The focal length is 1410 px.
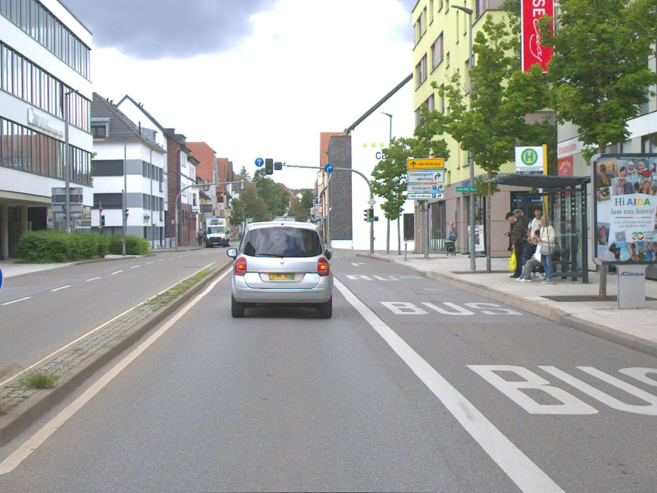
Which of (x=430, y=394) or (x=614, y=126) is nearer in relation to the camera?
(x=430, y=394)

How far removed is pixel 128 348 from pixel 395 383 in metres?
3.70

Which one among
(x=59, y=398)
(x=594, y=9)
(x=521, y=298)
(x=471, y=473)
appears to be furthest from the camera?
(x=521, y=298)

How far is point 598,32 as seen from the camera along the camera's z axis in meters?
25.5

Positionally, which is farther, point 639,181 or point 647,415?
point 639,181

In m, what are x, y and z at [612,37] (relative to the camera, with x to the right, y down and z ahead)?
(5.30, -3.87, 26.31)

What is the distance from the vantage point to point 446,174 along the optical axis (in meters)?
59.8

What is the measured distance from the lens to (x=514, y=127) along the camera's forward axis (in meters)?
39.9

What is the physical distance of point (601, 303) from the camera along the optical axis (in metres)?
24.8

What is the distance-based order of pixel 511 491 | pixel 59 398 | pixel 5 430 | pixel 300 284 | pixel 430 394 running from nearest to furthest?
pixel 511 491 → pixel 5 430 → pixel 59 398 → pixel 430 394 → pixel 300 284

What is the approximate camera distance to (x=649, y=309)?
23232mm

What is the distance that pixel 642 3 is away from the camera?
25.9m

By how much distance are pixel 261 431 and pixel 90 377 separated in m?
3.03

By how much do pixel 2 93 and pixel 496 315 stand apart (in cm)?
4557

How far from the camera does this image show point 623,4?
1033 inches

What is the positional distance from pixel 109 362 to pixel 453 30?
65149 millimetres

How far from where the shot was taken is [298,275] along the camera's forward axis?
21914 mm

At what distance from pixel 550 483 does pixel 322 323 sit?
13121mm

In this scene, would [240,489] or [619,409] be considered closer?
[240,489]

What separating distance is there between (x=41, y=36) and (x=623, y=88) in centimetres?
5414

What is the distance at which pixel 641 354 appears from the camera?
56.5 feet

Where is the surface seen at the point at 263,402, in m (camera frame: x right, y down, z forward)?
(-0.56, 1.33, 12.10)

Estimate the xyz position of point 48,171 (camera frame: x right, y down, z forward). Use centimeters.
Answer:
(-1532, -409, 7687)
